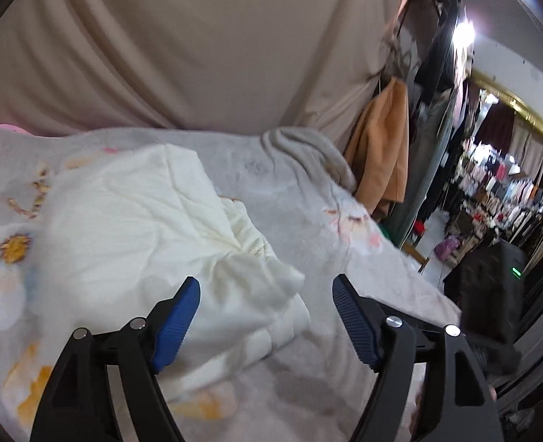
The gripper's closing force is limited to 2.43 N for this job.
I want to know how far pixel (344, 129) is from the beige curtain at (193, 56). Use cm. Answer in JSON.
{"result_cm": 57.2}
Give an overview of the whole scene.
A bed covered with a pale, flower-patterned blanket has a crumpled whitish cloth lying on it, with black gripper fingers in the foreground. Behind the bed is a beige curtain, and on the right, clothes hang on a rack beside a bright light.
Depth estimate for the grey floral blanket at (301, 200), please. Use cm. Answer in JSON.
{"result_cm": 57.2}
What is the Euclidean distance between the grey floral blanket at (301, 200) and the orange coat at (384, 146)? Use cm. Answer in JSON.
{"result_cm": 42.7}
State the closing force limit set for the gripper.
The gripper's closing force is limited to 2.43 N.
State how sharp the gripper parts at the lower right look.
Blurry and out of focus.
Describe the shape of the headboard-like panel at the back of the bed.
It is a broad panel with a straight top that curves down at its right end.
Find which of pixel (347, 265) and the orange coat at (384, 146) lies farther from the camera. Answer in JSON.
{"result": "orange coat at (384, 146)"}
